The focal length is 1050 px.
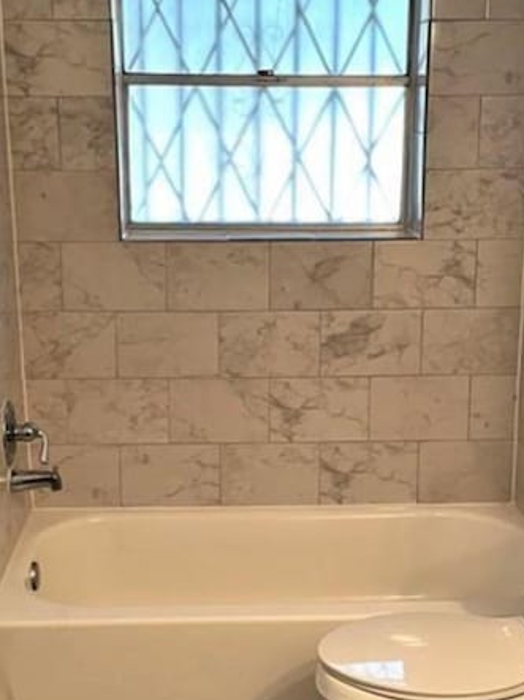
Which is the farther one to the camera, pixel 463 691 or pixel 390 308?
pixel 390 308

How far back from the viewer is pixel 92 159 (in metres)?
2.97

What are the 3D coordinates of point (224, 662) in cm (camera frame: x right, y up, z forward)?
(-9, -75, 252)

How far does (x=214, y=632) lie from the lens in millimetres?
2500

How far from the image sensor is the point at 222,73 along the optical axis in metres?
3.06

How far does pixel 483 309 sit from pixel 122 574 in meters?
1.32

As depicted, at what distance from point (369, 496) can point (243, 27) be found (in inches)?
56.6

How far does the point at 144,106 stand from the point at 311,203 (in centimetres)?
56

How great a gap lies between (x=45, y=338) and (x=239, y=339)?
57cm

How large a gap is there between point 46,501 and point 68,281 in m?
0.67

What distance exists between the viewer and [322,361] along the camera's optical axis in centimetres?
313

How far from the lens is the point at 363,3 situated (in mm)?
3065

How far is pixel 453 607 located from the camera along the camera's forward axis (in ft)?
8.47

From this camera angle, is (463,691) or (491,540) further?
(491,540)

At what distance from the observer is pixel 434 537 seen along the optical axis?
318 centimetres

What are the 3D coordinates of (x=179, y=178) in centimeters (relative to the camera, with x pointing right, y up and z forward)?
(-24, 51, 312)

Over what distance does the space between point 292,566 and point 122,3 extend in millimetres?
1711

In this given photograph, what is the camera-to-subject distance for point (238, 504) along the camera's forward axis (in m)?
3.20

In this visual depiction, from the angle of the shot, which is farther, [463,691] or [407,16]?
[407,16]

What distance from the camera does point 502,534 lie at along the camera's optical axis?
10.1 ft

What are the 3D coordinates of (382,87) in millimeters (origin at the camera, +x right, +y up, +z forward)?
(351, 765, 3092)
